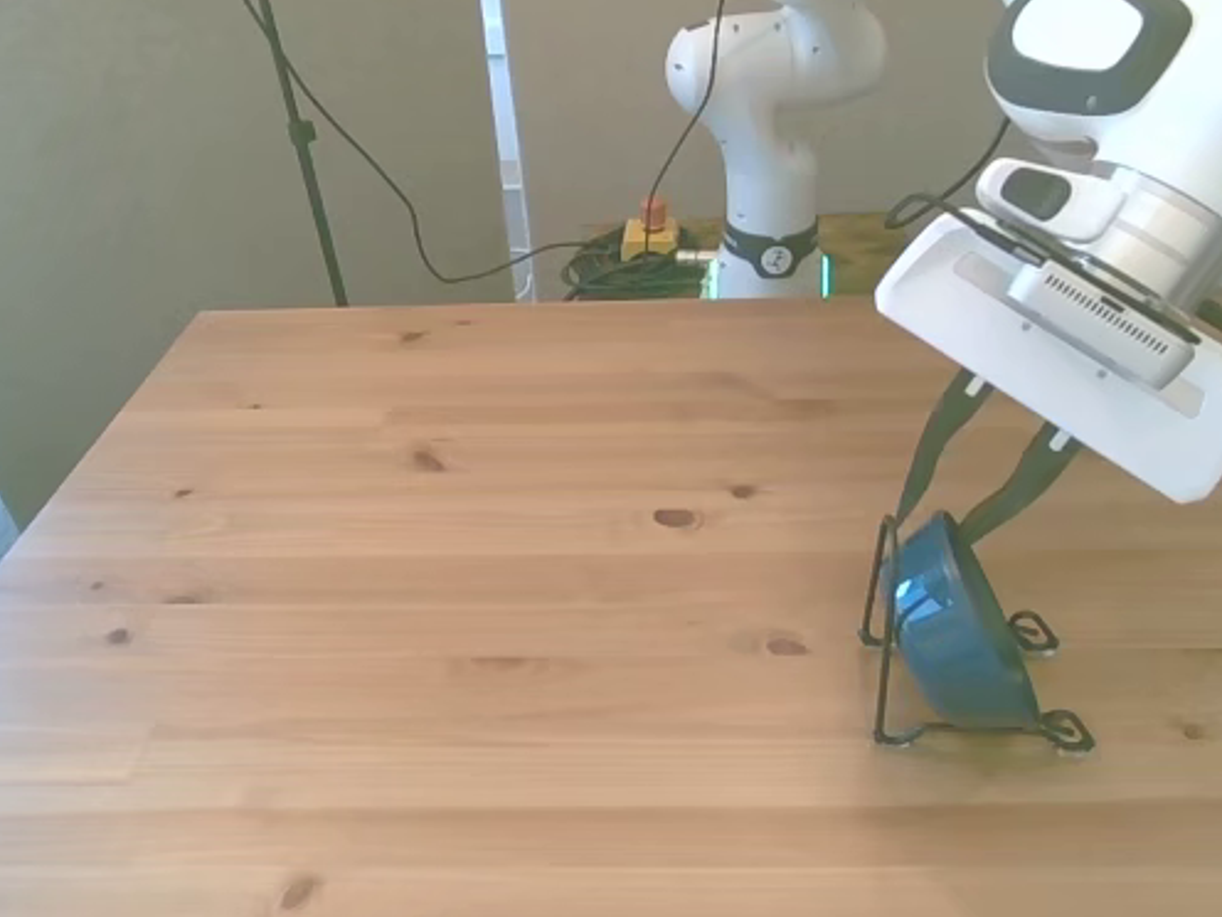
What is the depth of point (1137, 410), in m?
0.491
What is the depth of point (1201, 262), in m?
0.462
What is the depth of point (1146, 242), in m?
0.463
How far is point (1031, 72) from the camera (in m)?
0.508
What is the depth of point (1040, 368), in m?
0.505
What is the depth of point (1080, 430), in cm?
50.1
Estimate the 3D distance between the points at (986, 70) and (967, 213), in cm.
9.7
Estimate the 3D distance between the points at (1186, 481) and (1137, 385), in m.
0.054
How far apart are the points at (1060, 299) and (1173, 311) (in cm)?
5.2
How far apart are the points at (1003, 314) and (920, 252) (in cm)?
5.4
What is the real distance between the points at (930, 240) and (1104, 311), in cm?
9.3
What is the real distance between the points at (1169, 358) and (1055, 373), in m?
0.053
